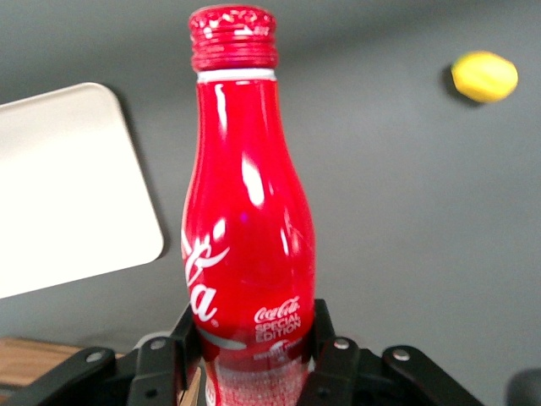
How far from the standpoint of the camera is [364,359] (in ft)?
0.341

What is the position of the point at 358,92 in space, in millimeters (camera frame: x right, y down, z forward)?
(120, -158, 461)

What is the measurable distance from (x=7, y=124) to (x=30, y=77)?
0.250ft

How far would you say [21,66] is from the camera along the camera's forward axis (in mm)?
451

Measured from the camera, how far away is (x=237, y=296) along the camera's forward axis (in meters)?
0.113

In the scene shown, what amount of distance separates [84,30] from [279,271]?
0.496m

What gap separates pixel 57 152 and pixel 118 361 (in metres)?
0.468

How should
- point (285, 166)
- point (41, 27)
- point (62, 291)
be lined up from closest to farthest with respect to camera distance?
point (285, 166) → point (41, 27) → point (62, 291)

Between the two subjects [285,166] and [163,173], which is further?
[163,173]

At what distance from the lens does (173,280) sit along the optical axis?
1.676 feet

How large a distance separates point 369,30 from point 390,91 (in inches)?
3.50

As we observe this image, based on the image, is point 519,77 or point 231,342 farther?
point 519,77

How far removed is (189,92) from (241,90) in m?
0.393

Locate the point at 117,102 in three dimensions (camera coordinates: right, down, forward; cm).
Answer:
(-22.3, -14.3, 46.0)

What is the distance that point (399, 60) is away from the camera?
45.4 centimetres

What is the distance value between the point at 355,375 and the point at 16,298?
617mm

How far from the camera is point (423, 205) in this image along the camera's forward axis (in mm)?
492

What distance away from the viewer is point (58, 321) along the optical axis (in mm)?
524

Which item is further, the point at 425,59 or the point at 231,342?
the point at 425,59

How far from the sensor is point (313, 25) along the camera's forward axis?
445 millimetres

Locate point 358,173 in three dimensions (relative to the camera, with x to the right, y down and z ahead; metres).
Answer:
(0.125, -0.044, 0.482)

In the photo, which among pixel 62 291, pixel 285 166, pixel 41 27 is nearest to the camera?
pixel 285 166

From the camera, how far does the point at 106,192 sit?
0.483 meters
